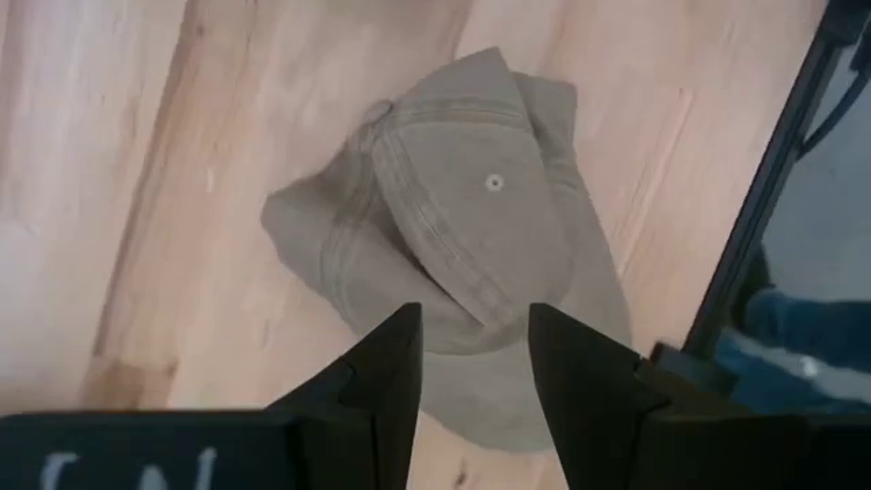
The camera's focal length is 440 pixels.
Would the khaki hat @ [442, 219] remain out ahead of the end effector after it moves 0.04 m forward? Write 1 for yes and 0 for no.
1
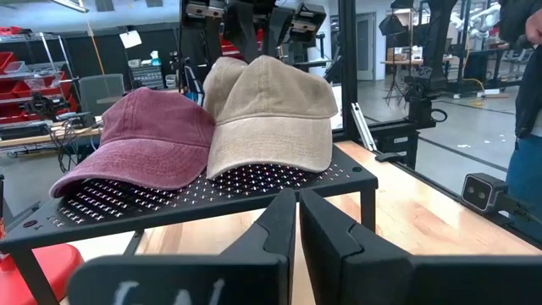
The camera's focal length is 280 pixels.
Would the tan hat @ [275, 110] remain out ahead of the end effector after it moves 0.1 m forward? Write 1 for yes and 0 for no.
1
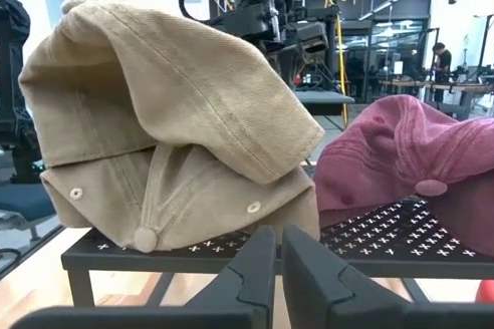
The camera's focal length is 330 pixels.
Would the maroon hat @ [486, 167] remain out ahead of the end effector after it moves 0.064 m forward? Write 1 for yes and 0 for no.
1
